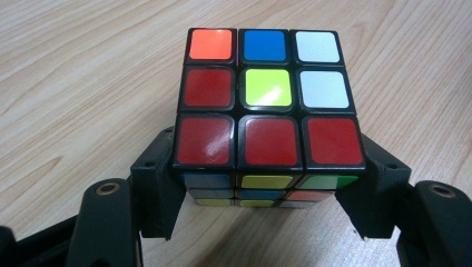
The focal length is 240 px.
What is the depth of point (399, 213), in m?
0.069
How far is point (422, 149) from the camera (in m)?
0.132
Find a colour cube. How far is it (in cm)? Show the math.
Pixel: (269, 148)
Edge pixels: (177, 115), (356, 120)
Span in pixels = sqrt((356 - 177)^2 + (120 - 115)^2) = 179 px
Real span: about 5.4 cm
Depth = focal length * real span / span in pixels = 240 * 5.4 / 179 = 7.2 cm
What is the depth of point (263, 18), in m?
0.174
